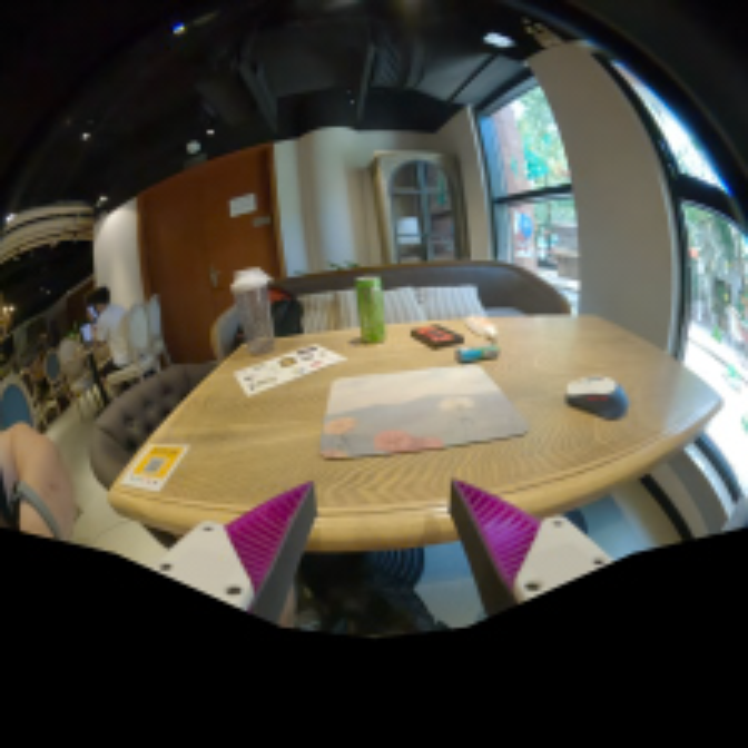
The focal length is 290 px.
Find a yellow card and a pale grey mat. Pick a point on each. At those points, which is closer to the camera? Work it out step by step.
Yellow card: pixel (155, 462), depth ≈ 32.6 cm
Pale grey mat: pixel (422, 409), depth ≈ 40.0 cm
Comparison: 32.6 < 40.0
Answer: yellow card
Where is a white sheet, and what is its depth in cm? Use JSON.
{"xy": [288, 368], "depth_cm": 59.8}
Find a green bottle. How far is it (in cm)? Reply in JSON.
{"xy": [368, 308], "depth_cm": 65.2}
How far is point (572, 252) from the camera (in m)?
1.480
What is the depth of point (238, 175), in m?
2.525
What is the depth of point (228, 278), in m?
2.937
